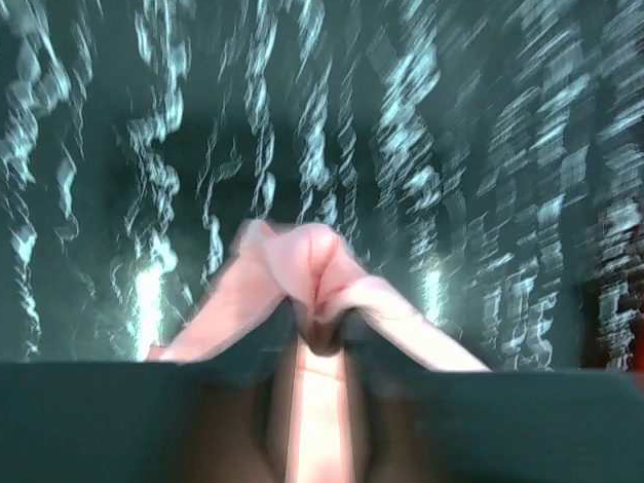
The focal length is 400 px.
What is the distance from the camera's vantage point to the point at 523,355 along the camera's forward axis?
51.2 centimetres

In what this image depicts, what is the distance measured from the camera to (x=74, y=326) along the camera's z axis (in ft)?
1.282

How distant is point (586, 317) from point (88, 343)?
1.989 feet

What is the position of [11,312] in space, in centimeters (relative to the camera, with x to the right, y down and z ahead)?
(-29.5, 6.8, 37.8)

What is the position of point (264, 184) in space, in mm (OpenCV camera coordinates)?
(-61, -61, 428)

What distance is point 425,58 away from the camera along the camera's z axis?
0.464 metres

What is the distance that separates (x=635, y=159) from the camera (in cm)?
54.0

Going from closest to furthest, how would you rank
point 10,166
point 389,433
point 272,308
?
1. point 389,433
2. point 272,308
3. point 10,166

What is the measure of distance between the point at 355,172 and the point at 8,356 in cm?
39.2

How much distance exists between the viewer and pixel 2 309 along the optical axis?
0.376 meters

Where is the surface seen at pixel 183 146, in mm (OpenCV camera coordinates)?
(-141, -97, 407)

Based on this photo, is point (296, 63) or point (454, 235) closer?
point (296, 63)

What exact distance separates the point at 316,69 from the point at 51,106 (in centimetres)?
26.4

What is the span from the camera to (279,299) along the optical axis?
123mm

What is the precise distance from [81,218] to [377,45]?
362 mm

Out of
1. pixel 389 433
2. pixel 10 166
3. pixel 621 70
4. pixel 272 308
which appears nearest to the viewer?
pixel 389 433

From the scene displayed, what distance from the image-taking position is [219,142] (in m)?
0.415

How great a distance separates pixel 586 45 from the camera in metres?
0.514

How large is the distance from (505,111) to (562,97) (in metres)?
0.088

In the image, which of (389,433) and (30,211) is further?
(30,211)

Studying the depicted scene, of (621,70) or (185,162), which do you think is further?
(621,70)

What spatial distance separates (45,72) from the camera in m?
0.377

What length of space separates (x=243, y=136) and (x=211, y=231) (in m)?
0.106
